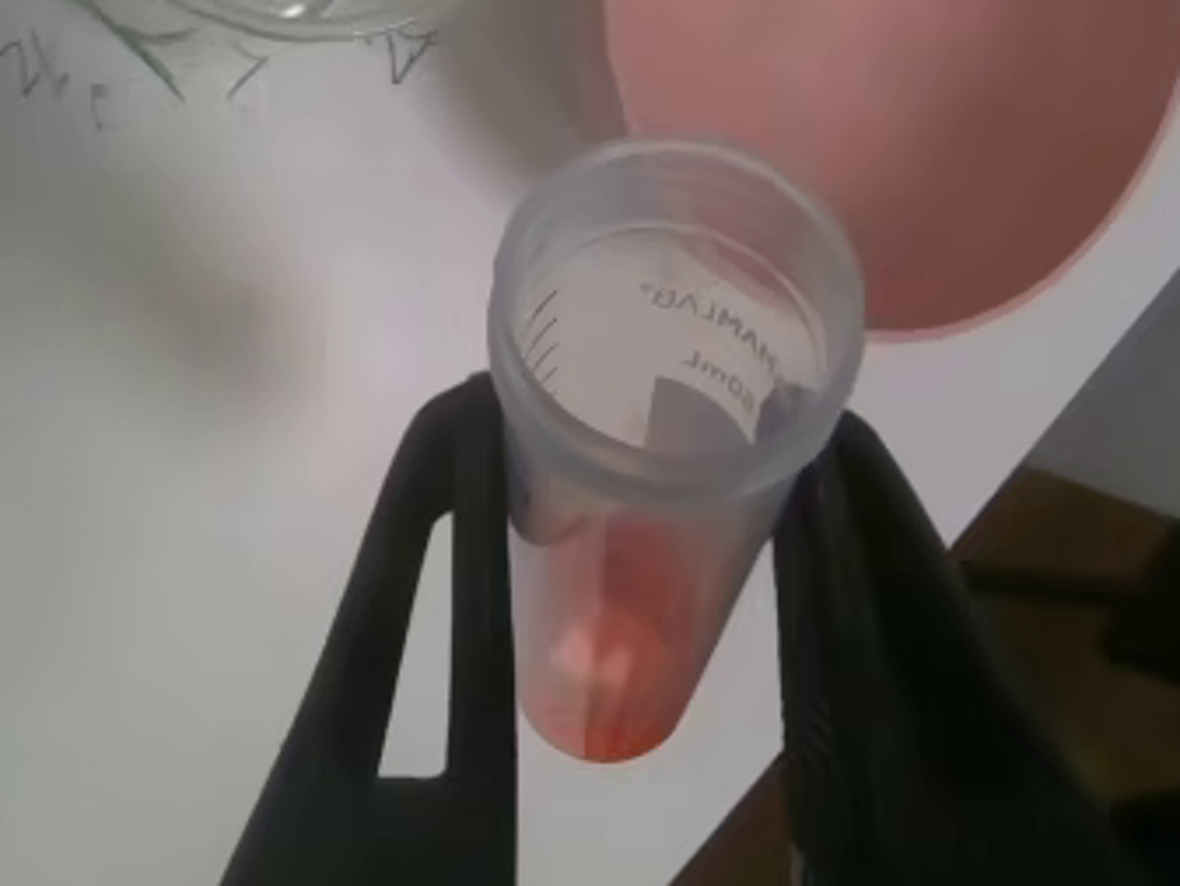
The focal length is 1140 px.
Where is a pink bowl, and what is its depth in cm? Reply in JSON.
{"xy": [905, 1], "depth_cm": 29.1}
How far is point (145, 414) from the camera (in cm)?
26.8
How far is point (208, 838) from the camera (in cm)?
30.4
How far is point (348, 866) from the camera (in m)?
0.07
